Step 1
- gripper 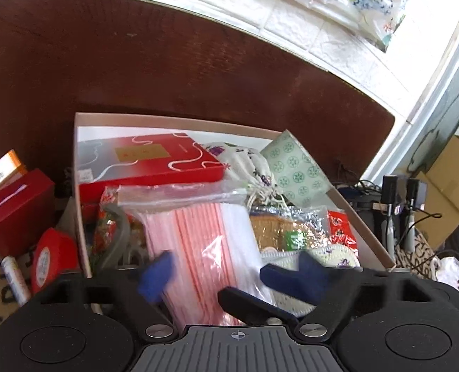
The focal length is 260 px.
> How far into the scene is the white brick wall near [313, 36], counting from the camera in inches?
13.4 in
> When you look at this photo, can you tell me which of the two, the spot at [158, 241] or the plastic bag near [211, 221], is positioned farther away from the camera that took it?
the plastic bag near [211, 221]
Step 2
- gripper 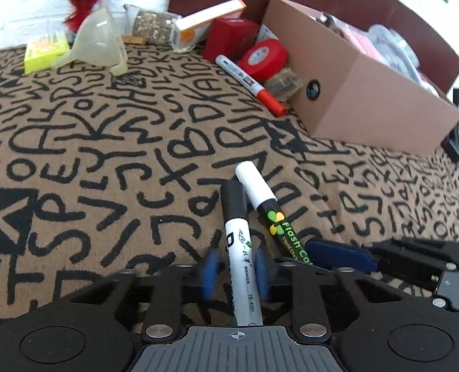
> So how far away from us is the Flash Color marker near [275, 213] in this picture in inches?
7.1 in
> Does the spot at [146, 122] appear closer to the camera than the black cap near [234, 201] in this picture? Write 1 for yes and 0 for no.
0
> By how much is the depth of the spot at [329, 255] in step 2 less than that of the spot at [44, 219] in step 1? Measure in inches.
2.3 in
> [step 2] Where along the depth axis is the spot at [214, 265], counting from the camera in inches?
4.5 in
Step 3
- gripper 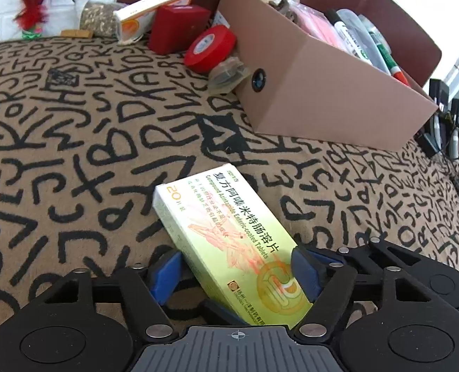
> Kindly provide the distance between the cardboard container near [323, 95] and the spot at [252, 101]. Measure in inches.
3.0 in
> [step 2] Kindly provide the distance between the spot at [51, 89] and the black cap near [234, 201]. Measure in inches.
9.6 in
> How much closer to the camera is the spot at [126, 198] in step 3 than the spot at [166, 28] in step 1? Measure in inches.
2.0 in
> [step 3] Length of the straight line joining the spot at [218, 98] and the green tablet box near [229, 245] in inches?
7.8 in
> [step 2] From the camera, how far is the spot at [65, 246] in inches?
5.4 in
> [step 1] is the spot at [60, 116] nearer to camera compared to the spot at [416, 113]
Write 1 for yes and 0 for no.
1
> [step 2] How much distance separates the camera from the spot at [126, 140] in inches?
8.3 in
